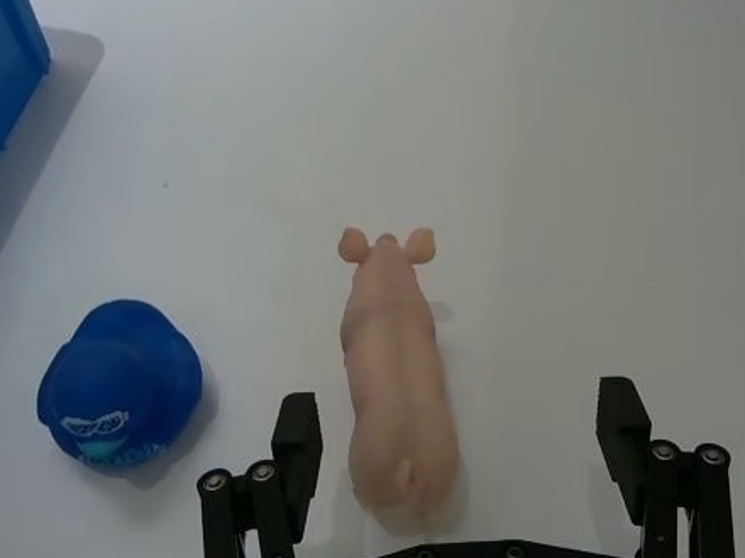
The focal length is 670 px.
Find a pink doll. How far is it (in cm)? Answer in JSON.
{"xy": [393, 371], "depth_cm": 18.3}
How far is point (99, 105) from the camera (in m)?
0.291
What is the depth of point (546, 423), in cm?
23.0
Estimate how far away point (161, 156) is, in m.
0.278
